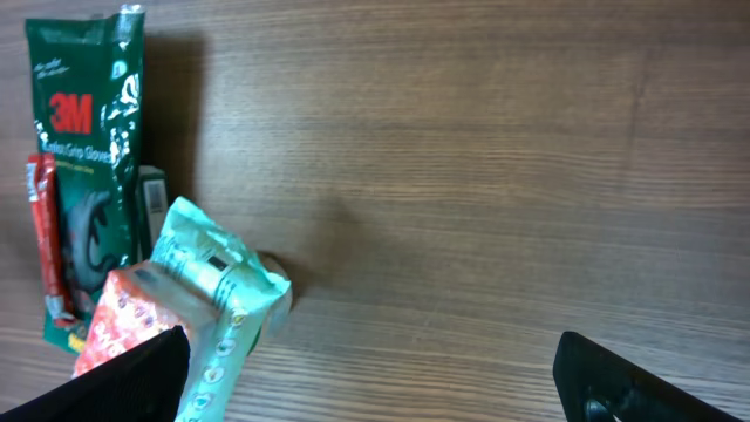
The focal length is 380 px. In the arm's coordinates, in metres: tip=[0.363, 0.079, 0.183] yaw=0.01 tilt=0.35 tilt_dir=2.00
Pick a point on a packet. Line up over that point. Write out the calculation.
Packet: at (84, 52)
Spot straight below the gripper: (411, 230)
Error right in the picture ~ -0.249 m
Error up in the picture ~ 0.133 m
Picture right, in the arm's axes = (cos(yaw), sin(yaw)) = (cos(0.01), sin(0.01)) = (1.000, 0.010)
Picture up, in the arm's axes = (-sin(yaw), cos(yaw)) = (-0.010, 1.000)
Move = error right * picture right + error up * picture up = -0.249 * (1.000, 0.010) + 0.133 * (-0.010, 1.000) = (-0.250, 0.131) m
Target = tip + move = (0.363, 0.079) + (-0.250, 0.131) = (0.113, 0.210) m
Distance to move = sqrt((-0.250)**2 + 0.131**2) = 0.282 m
Lined up before the move (within 0.02 m)? 0.282 >= 0.02, so no
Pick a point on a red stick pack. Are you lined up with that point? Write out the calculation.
Red stick pack: at (40, 165)
Spot straight below the gripper: (411, 230)
Error right in the picture ~ -0.309 m
Error up in the picture ~ 0.047 m
Picture right, in the arm's axes = (cos(yaw), sin(yaw)) = (cos(0.01), sin(0.01)) = (1.000, 0.010)
Picture up, in the arm's axes = (-sin(yaw), cos(yaw)) = (-0.010, 1.000)
Move = error right * picture right + error up * picture up = -0.309 * (1.000, 0.010) + 0.047 * (-0.010, 1.000) = (-0.309, 0.044) m
Target = tip + move = (0.363, 0.079) + (-0.309, 0.044) = (0.054, 0.123) m
Distance to move = sqrt((-0.309)**2 + 0.044**2) = 0.312 m
Lined up (within 0.02 m)? 0.312 >= 0.02, so no
